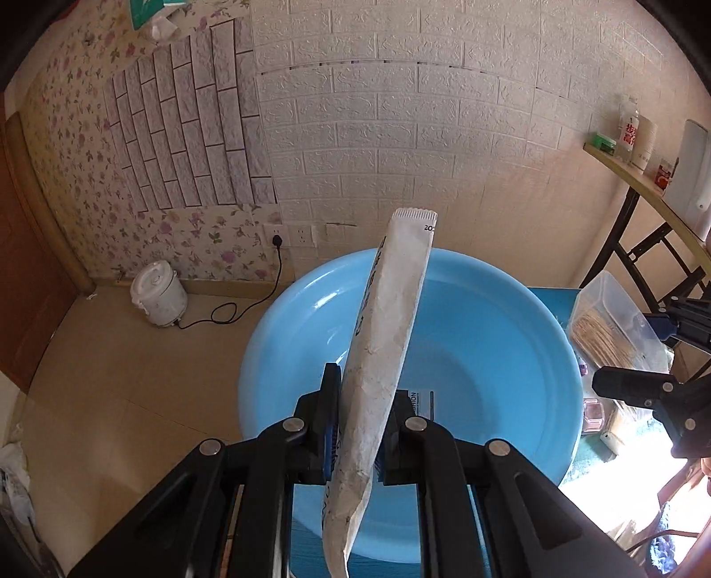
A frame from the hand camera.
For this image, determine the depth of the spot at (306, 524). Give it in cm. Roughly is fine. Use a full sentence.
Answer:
Seen from the camera, the spot at (306, 524) lies at a depth of 11 centimetres.
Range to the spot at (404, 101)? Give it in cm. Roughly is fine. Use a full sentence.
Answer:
The spot at (404, 101) sits 52 centimetres from the camera.
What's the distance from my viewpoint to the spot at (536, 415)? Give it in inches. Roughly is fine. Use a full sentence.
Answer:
The z-distance from the camera to the spot at (536, 415) is 7 inches.
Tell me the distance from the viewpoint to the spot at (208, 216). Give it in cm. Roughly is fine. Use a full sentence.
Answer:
Looking through the camera, the spot at (208, 216) is about 84 centimetres away.
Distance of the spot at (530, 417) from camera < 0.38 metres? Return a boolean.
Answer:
True
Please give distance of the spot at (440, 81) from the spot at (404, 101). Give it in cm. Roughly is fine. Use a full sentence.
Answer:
A string stretched from the spot at (440, 81) to the spot at (404, 101) would measure 11 centimetres.
